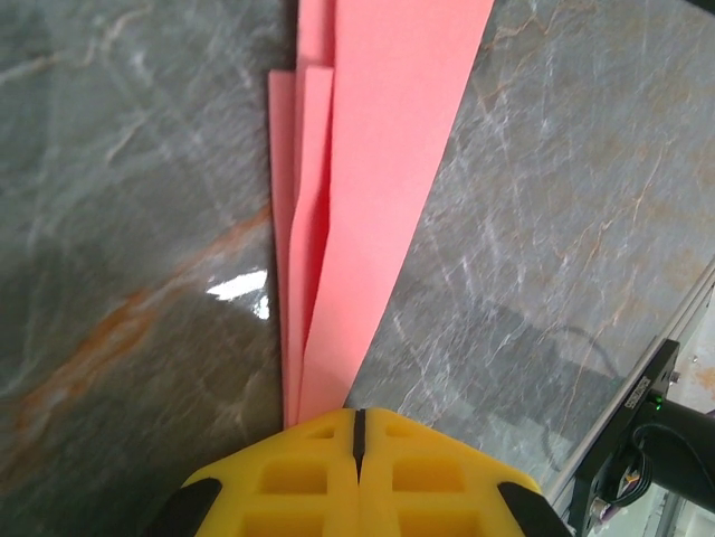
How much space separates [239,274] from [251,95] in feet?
0.086

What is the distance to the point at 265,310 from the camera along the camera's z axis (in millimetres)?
73

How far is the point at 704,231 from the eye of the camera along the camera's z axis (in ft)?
1.256

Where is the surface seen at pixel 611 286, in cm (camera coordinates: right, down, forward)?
(13.0, 0.9, 21.9)

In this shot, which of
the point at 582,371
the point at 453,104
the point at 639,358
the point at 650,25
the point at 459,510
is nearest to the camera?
the point at 459,510

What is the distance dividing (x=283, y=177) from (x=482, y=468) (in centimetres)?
5.3

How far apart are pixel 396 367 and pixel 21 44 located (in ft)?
0.286

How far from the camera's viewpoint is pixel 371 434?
0.078 meters

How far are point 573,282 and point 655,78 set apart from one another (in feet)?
0.306

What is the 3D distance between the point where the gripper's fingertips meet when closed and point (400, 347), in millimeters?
22

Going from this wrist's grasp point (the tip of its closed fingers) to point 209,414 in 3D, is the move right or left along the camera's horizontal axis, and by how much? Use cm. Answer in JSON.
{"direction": "left", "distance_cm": 2.4}

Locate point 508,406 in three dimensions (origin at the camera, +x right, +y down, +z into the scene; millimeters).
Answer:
(58, 51, 162)

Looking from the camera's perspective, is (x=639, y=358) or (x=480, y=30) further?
(x=639, y=358)

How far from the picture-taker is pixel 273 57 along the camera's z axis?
6.2cm

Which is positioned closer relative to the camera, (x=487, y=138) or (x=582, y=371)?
(x=487, y=138)

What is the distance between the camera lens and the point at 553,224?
147 mm

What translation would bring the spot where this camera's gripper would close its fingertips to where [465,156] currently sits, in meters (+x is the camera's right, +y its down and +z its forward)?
(0.025, -0.061, 0.008)

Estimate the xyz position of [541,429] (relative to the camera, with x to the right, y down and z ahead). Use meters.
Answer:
(0.086, 0.072, 0.198)

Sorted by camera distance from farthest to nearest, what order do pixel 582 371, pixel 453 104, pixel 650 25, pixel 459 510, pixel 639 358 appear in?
pixel 639 358 → pixel 582 371 → pixel 650 25 → pixel 453 104 → pixel 459 510

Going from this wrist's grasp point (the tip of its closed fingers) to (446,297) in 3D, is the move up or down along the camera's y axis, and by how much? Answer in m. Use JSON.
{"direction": "up", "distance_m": 0.028}

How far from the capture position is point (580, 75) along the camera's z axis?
0.132m

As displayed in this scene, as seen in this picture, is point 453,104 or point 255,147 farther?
point 453,104

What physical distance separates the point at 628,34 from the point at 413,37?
0.397 ft

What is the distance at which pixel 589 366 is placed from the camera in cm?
22.8

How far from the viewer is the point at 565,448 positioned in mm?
238

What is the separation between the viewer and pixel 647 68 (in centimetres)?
17.3
